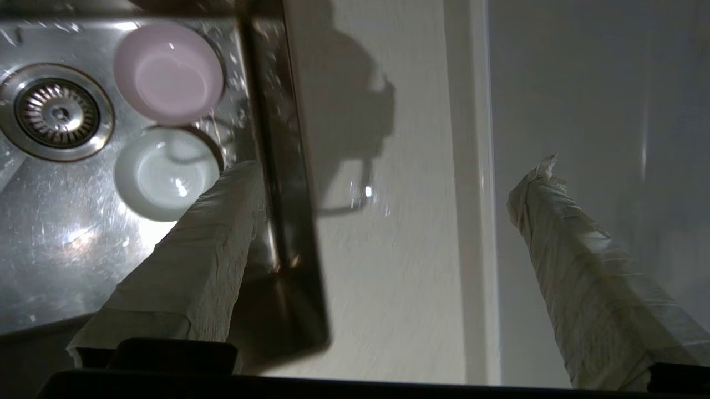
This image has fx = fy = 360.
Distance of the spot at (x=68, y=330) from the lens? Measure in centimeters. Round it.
That's 47 cm.
